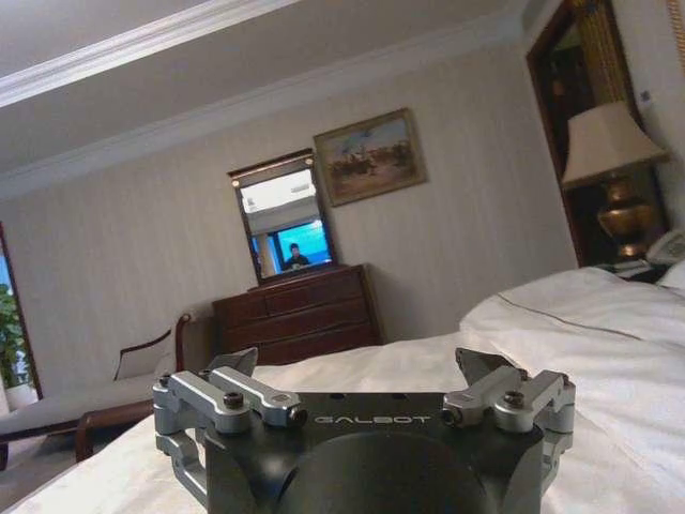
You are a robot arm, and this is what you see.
Question: From this vantage point, how far off is point x=274, y=214? I need it in m. Number only.
Answer: 3.50

Question: What distance is point x=194, y=139 from the camera at? I need it in m. Number only.
Answer: 3.61

Question: Is it point x=62, y=266 or point x=550, y=27 that's closer to the camera?
Answer: point x=550, y=27

Question: How far into the scene is point x=399, y=222, counting from the camera? I need it in m. Number only.
Answer: 3.39

Question: At what distance from the camera does point x=496, y=75 appear? I need it in m. Number only.
Answer: 3.25

